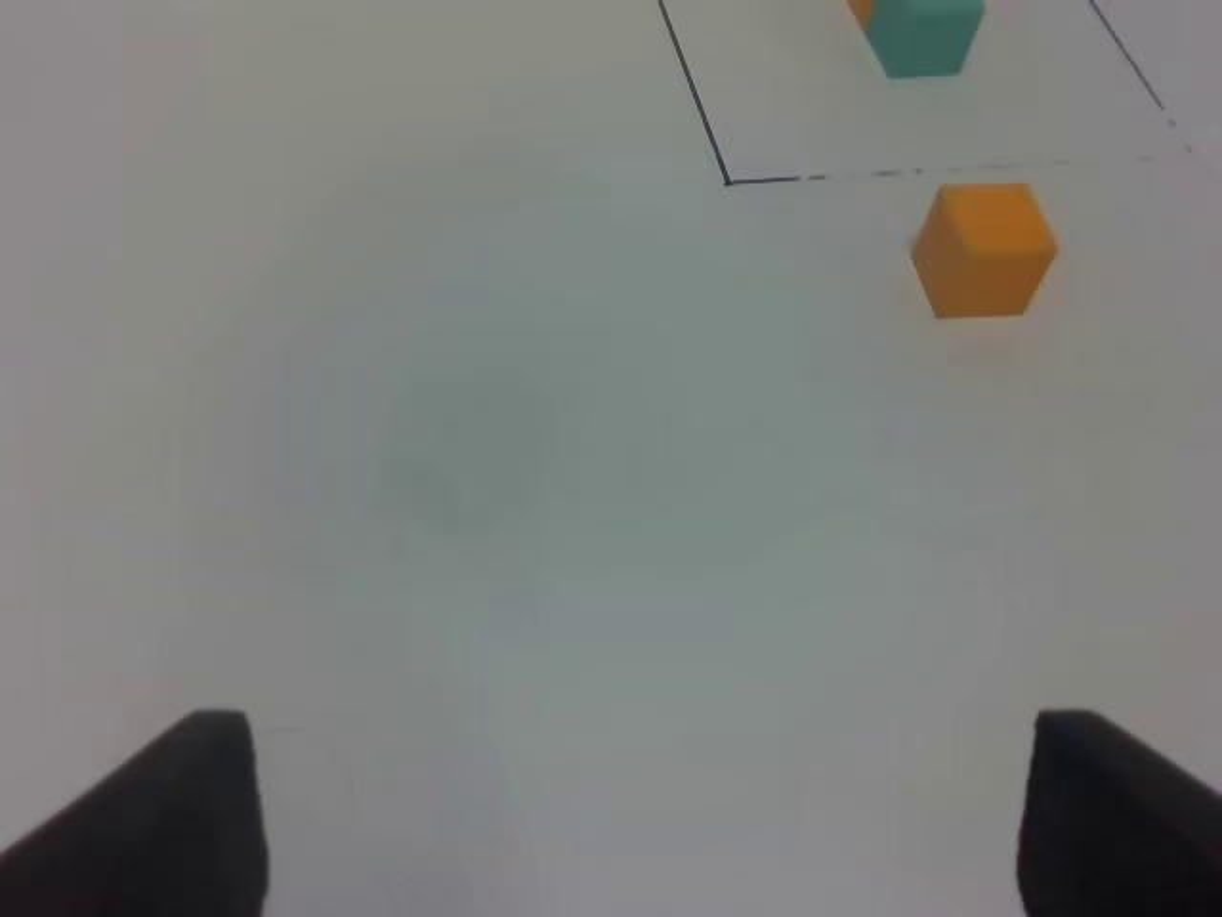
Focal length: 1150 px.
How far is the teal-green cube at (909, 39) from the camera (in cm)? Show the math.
Actual size ≈ 5.1 cm
Endpoints: (869, 39), (972, 39)
Size in the image = 972 - 869 = 103 px
Depth = focal length × actual size / size in the image = 1150 × 5.1 / 103 = 56.9 cm
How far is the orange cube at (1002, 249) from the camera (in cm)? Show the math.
Actual size ≈ 5.9 cm
Endpoints: (913, 253), (1056, 248)
Size in the image = √((1056 - 913)² + (253 - 248)²) = 143 px
Depth = focal length × actual size / size in the image = 1150 × 5.9 / 143 = 47.4 cm
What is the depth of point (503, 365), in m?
0.45
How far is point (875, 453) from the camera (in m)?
0.45
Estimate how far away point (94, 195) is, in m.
0.49
